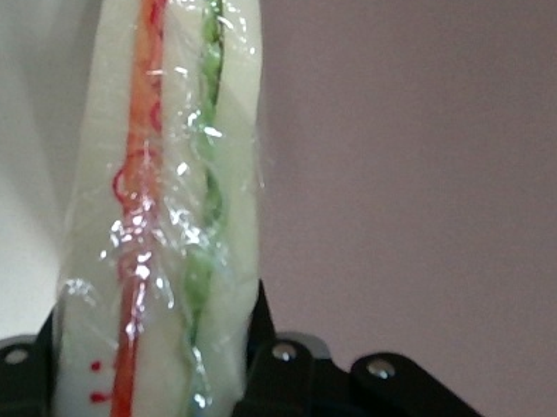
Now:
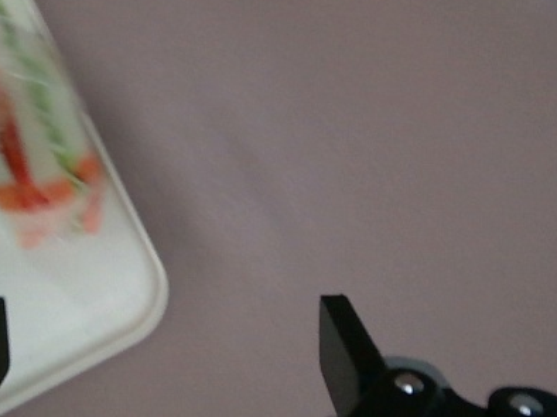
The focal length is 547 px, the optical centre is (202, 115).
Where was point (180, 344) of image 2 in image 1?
out of view
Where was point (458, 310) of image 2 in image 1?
out of view
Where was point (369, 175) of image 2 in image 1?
[480, 344]
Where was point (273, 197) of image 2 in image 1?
[373, 332]
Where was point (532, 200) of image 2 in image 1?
out of view
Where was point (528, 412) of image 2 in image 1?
on the gripper
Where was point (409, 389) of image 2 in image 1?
on the gripper
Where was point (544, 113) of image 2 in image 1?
out of view
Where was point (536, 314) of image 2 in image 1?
out of view
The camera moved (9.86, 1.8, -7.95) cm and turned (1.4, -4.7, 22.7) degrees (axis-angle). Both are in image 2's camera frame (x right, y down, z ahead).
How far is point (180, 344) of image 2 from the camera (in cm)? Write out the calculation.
Match in image 1: out of view, so can't triangulate
Depth by eye ≈ 32.9 cm
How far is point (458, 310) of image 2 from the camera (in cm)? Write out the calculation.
Match in image 1: out of view, so can't triangulate
Depth by eye ≈ 35.8 cm
